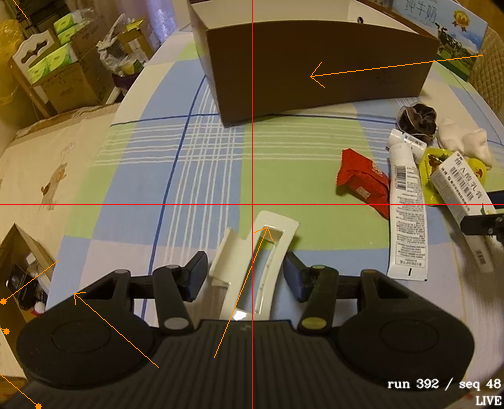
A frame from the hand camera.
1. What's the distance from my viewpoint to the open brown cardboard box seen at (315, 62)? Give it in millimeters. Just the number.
213
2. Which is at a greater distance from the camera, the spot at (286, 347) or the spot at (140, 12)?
spot at (140, 12)
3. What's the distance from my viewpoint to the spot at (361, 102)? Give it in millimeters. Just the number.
279
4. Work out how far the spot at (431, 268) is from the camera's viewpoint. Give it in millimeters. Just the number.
158
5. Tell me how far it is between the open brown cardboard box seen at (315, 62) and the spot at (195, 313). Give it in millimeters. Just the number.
263
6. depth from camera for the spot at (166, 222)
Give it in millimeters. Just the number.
203
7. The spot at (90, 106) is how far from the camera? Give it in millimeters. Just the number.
845
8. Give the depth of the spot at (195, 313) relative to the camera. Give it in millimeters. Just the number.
158
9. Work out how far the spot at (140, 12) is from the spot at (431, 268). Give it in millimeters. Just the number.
1742
